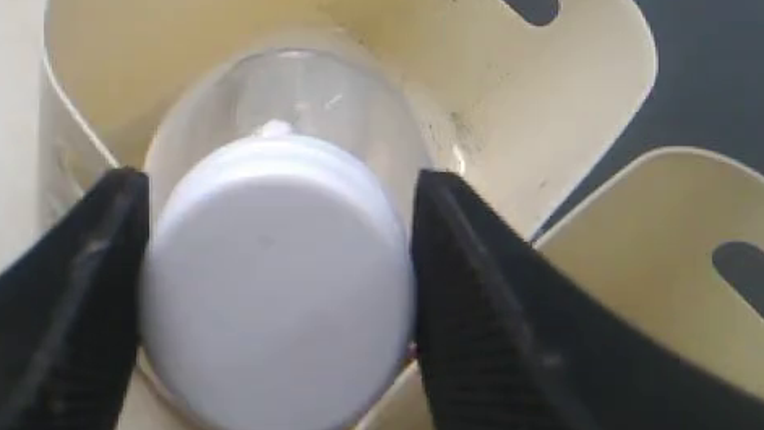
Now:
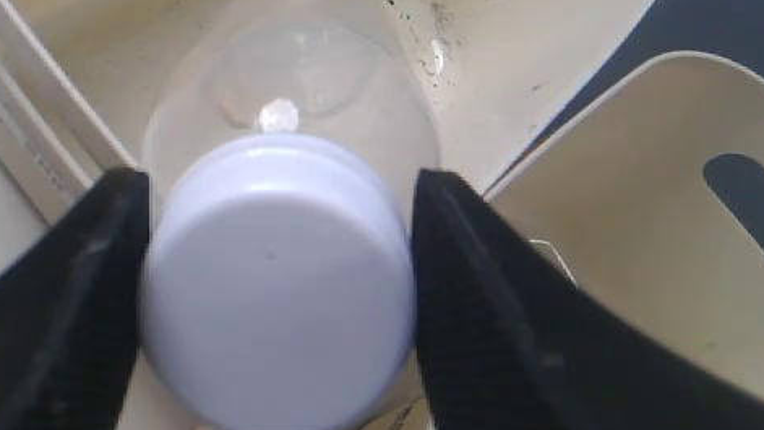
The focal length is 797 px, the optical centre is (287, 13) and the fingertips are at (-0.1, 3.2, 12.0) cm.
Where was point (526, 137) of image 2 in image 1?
[535, 224]
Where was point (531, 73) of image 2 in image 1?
[539, 172]
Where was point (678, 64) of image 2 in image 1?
[668, 158]
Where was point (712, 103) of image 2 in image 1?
[707, 193]
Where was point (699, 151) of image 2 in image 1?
[704, 240]
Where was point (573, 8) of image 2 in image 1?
[574, 113]
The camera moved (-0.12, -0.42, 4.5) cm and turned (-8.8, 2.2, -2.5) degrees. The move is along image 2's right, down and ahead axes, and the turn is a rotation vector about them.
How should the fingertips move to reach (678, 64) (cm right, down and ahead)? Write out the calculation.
Same point in image 1: (668, 158)
Lens distortion: small
With the camera's turn undone = (668, 158) rotated by (8.8, -2.2, 2.5) degrees = (621, 48)
Shift in x = 621 - 678 = -57 px
Pixels from centre = 621 - 287 = 334 px
Depth = (focal length * move right - pixels from centre * move ahead) / shift = (797 * (-0.12) - 334 * 4.5) / (-57) = (-95.64 - 1503) / (-57) = -1598.64 / (-57) = 28.0 cm
Right of the camera ≈ 13.6 cm
Down from the camera ≈ 1.8 cm
From the fingertips = (right, down, depth) - fingertips = (13.6, 1.8, 28.0) - (-0.1, 3.2, 12.0) = (13.7, -1.4, 16.0) cm
Between the fingers? no
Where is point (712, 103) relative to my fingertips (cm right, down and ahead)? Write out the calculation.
Same point in image 1: (707, 193)
Lens distortion: small
With the camera's turn undone = (707, 193) rotated by (8.8, -2.2, 2.5) degrees = (654, 82)
Shift in x = 654 - 712 = -58 px
Pixels from centre = 654 - 287 = 367 px
Depth = (focal length * move right - pixels from centre * move ahead) / shift = (797 * (-0.12) - 367 * 4.5) / (-58) = (-95.64 - 1651.5) / (-58) = -1747.14 / (-58) = 30.1 cm
Right of the camera ≈ 15.8 cm
Down from the camera ≈ 3.3 cm
From the fingertips = (right, down, depth) - fingertips = (15.8, 3.3, 30.1) - (-0.1, 3.2, 12.0) = (15.9, 0.1, 18.1) cm
Between the fingers? no
